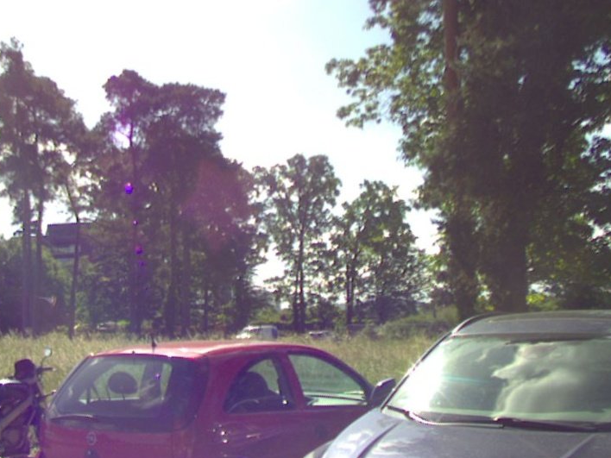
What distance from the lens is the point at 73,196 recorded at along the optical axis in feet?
204

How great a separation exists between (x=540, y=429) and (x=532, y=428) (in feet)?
0.16

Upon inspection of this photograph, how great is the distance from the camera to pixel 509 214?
2394 centimetres

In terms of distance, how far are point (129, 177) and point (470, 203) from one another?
4211 cm

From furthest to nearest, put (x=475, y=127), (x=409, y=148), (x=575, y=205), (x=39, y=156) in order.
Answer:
(x=39, y=156), (x=409, y=148), (x=575, y=205), (x=475, y=127)

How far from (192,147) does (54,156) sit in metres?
9.76

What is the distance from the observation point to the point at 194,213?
66.8 m

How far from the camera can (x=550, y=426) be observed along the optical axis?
4.11 meters

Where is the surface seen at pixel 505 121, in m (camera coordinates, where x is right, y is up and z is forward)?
(4.69, 2.50, 22.68)

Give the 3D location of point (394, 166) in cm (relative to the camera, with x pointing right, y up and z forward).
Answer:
(295, 209, 3180)

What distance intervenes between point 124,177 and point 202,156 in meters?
9.13

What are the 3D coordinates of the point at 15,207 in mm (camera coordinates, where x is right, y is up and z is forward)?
(-21083, 1687, 60517)

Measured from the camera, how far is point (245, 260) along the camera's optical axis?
59.6 meters

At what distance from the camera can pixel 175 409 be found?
5.08 meters

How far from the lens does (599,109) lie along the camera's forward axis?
27.7 meters

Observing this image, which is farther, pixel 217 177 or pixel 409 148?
pixel 217 177

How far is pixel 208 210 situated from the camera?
6123cm

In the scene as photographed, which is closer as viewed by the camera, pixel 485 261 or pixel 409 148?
pixel 485 261

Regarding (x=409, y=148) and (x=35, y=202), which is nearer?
(x=409, y=148)

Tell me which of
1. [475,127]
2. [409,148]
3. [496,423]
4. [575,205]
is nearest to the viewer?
[496,423]

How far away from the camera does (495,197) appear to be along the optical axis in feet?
75.4

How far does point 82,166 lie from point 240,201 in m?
11.8

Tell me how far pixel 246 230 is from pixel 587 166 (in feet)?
107
